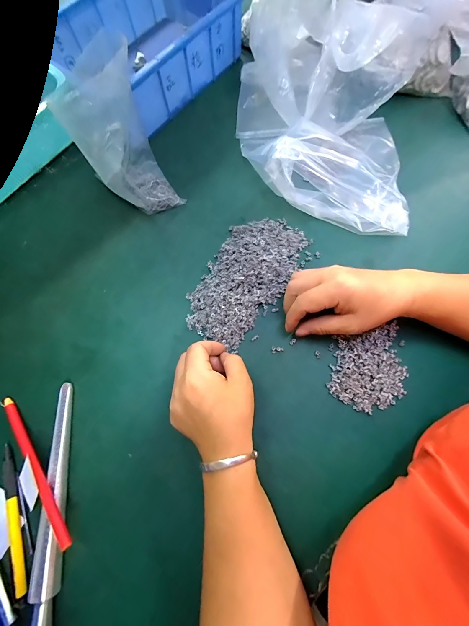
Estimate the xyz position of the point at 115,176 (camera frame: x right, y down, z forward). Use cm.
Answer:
(-14.3, -16.5, 31.9)

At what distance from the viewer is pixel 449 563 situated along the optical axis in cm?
14.7

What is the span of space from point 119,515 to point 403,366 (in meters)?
0.34

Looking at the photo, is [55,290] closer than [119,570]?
No

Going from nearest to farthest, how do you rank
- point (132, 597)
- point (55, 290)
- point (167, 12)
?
point (132, 597)
point (55, 290)
point (167, 12)

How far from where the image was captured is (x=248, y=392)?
0.25 m

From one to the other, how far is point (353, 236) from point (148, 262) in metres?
0.27

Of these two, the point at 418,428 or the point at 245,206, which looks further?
the point at 245,206

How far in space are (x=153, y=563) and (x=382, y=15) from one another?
67.5cm

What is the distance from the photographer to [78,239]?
360 mm

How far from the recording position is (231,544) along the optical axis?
0.21 meters

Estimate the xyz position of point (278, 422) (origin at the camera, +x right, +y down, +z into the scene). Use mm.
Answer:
(48, 118, 286)

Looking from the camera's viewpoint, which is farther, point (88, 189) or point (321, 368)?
point (88, 189)

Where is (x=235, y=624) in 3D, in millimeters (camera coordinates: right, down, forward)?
(0, 219, 186)

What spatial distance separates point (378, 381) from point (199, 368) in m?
0.19

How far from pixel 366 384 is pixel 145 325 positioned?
0.856 feet

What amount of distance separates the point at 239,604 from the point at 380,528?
0.376 ft

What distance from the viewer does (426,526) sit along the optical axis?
17.0cm

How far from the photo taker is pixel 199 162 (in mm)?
396

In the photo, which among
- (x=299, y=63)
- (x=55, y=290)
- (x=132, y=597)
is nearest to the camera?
(x=132, y=597)

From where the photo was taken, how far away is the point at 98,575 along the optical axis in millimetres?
253

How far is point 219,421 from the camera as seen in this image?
0.750 feet

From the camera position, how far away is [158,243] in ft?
1.17
